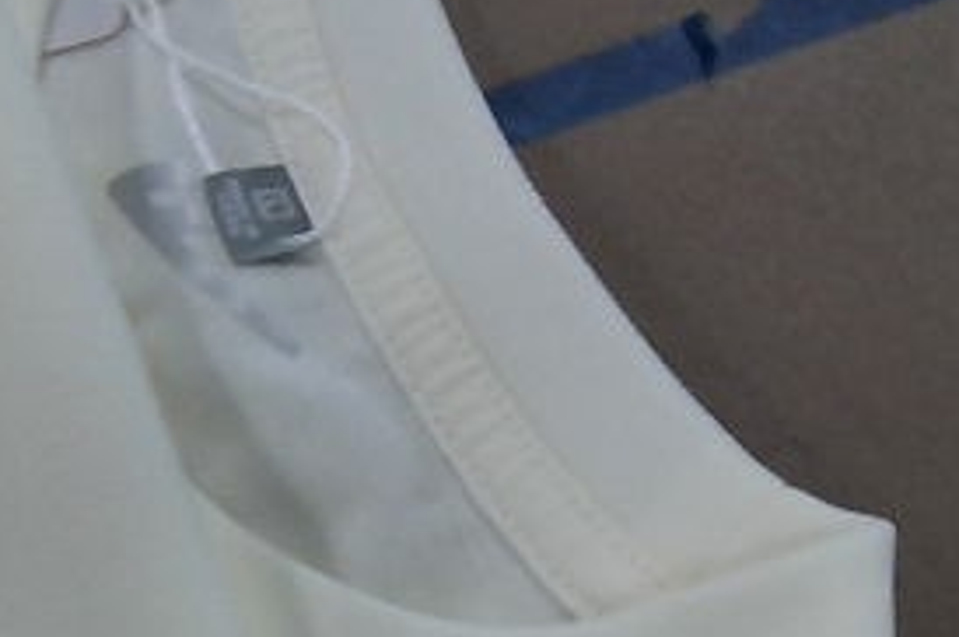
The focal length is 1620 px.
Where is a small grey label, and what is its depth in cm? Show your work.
Pixel: (257, 215)
Edges: (219, 229), (297, 198)
Size in the image = sqrt((297 - 219)^2 + (229 - 198)^2) = 84 px
Real size ≈ 1.2 cm
Depth = focal length * real size / size in the image = 1620 * 1.2 / 84 = 23.1 cm
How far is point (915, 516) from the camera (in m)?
0.207
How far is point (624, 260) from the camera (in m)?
0.222
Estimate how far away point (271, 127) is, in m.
0.231
